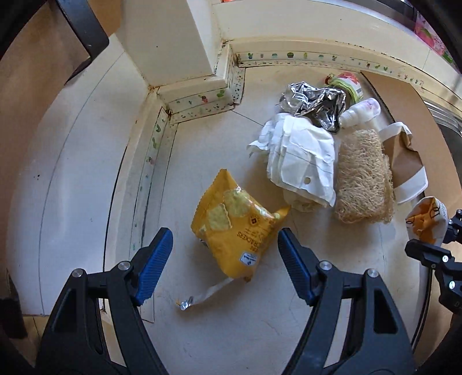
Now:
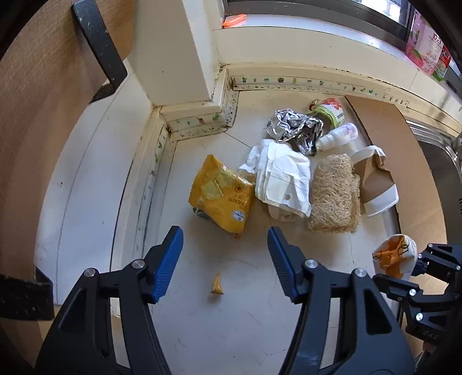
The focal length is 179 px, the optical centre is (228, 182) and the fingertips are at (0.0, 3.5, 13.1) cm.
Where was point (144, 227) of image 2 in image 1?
[142, 223]
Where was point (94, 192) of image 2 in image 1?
[78, 184]
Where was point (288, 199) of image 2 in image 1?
[308, 183]
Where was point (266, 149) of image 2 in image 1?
[281, 122]
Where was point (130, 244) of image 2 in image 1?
[126, 243]
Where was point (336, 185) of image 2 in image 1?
[368, 165]
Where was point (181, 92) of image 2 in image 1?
[179, 67]
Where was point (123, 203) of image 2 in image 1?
[115, 196]
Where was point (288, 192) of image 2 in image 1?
[308, 174]
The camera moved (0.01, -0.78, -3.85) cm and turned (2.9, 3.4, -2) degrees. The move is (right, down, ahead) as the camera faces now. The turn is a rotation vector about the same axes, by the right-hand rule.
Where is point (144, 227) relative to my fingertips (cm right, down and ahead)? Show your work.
Same point in image 1: (142, 223)
Lens distortion: large, but it has little effect on this depth
With the camera's turn undone = (142, 223) rotated by (-2.9, -3.4, 2) degrees = (126, 231)
Parallax in x = 126 - 144 = -18 px
Pixels from centre = 126 - 228 = -102 px
Depth = (focal length * move right - pixels from centre * move ahead) / parallax = (179 * 0.01 - (-102) * (-3.85)) / (-18) = (1.79 - 392.7) / (-18) = -390.91 / (-18) = 21.7 cm
Right of the camera ≈ -11.3 cm
Down from the camera ≈ 6.1 cm
From the fingertips = (right, down, depth) - fingertips = (-11.3, 6.1, 21.7) - (0.0, 3.5, 13.1) = (-11.3, 2.6, 8.6) cm
Between the fingers? no
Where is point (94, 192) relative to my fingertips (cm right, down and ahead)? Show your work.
Same point in image 1: (78, 184)
Lens distortion: too large to triangulate
Depth by eye ≈ 14.9 cm
Right of the camera ≈ -14.0 cm
Down from the camera ≈ 1.0 cm
From the fingertips = (right, down, depth) - fingertips = (-14.0, 1.0, 14.9) - (0.0, 3.5, 13.1) = (-14.0, -2.5, 1.8) cm
Between the fingers? no
